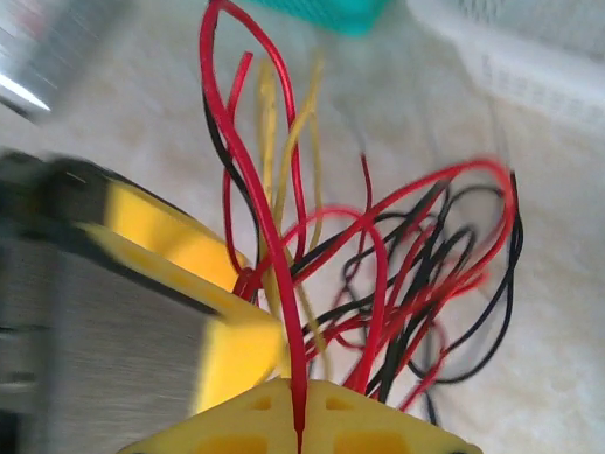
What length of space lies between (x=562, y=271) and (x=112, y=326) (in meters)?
0.266

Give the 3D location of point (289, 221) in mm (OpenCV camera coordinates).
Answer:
(-10, -4, 330)

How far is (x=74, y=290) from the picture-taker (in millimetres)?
95

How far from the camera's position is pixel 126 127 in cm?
39.3

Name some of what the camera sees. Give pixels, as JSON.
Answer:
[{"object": "red cable", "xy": [257, 194]}]

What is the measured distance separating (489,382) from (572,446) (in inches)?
2.01

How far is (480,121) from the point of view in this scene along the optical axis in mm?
315

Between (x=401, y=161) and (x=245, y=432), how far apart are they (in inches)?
10.79

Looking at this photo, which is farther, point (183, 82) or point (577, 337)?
point (183, 82)

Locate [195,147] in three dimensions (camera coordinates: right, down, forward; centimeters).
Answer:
(-8.6, -6.4, 36.9)

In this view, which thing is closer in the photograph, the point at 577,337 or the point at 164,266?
the point at 164,266

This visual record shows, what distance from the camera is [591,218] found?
28.1 centimetres

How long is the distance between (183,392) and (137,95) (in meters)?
0.352

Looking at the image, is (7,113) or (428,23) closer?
(428,23)

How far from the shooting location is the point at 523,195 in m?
0.295

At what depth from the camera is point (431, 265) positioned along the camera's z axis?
0.969ft

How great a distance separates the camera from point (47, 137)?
414mm

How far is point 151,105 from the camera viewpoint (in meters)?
0.393
